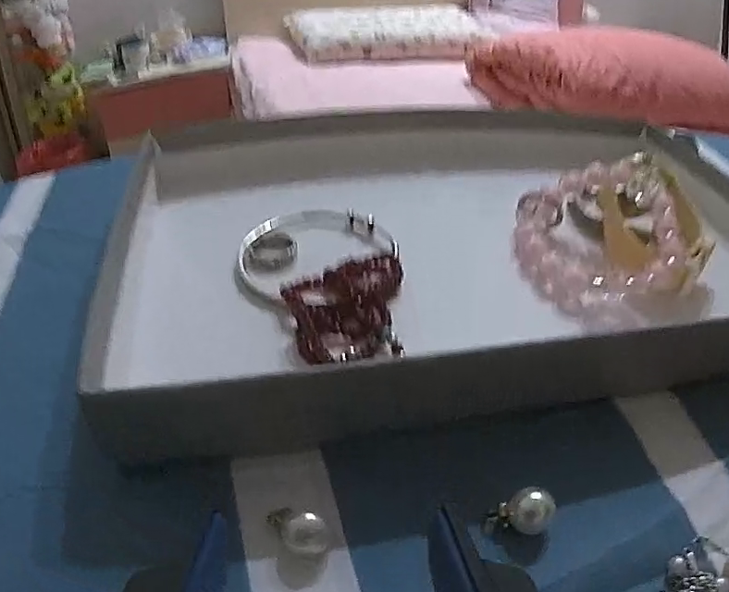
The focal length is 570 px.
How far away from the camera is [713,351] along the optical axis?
17.9 cm

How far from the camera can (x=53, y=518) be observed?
14.1 centimetres

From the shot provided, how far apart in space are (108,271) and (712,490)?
22.2 centimetres

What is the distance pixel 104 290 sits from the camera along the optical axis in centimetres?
18.0

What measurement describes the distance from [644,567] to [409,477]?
0.075 meters

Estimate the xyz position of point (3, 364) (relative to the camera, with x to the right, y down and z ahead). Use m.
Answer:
(-0.145, 0.023, 0.195)

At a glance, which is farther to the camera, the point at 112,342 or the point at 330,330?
the point at 330,330

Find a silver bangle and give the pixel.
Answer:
(304, 237)

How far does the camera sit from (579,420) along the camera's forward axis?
0.177m

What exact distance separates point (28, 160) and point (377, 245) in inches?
72.17

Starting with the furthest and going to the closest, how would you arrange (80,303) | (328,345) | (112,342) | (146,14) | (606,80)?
(146,14) → (606,80) → (80,303) → (328,345) → (112,342)

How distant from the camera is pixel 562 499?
0.153m

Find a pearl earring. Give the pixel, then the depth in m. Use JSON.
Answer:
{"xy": [304, 530], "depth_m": 0.137}

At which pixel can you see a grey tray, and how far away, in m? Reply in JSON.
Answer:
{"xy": [479, 382], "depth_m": 0.160}

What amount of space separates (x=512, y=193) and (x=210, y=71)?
1659mm

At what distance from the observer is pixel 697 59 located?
3.841ft

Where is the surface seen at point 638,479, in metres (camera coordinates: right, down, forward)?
(0.088, 0.055, 0.158)

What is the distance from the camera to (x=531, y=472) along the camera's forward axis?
0.528ft

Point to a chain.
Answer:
(698, 585)

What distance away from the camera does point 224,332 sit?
209 mm

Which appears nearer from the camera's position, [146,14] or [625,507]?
[625,507]
